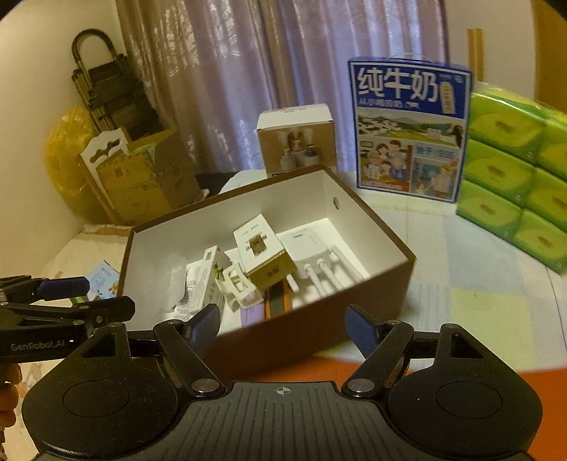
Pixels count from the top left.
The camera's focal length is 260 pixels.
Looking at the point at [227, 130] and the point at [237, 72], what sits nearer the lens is the point at [237, 72].
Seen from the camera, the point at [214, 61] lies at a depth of 1.21 m.
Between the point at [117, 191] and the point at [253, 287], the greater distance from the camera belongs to the point at [117, 191].
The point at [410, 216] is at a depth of 0.47 m.
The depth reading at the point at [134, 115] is 1.44 m.
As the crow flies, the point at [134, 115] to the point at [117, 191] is 0.75 m.
